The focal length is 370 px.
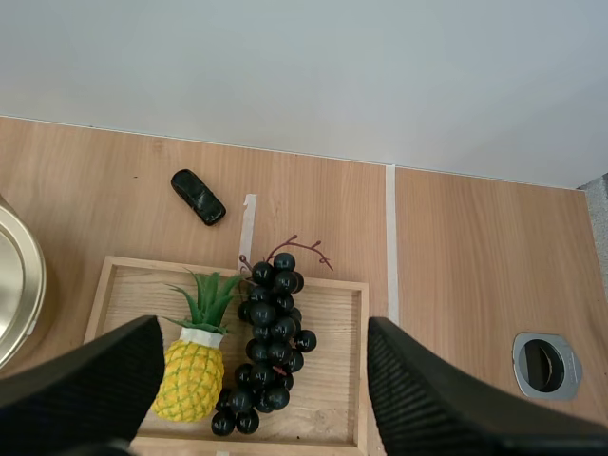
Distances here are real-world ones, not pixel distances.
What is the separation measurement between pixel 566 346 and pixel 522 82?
0.980 ft

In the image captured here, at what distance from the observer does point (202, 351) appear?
30.5cm

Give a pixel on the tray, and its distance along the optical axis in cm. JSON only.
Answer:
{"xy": [123, 284], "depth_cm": 36.1}

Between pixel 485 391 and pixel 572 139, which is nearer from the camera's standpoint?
pixel 485 391

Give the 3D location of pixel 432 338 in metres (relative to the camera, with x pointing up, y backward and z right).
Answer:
(-0.116, -0.396, 0.136)

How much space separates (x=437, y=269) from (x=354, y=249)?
99mm

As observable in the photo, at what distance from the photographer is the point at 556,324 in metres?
0.421

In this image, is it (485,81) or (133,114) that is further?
(133,114)

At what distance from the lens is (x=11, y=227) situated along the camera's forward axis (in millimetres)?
301

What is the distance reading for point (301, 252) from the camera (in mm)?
406

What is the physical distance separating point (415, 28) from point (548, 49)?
10.6cm

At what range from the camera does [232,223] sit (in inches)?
15.96

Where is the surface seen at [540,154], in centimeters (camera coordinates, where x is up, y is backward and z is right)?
(8.8, -41.5, 26.6)

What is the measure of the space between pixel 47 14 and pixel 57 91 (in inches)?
4.13

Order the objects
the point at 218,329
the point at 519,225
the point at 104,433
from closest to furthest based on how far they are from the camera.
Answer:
the point at 104,433 → the point at 218,329 → the point at 519,225

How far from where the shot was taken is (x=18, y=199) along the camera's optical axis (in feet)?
1.248

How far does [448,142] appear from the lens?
0.404 m

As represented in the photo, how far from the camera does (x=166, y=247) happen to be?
38.7cm
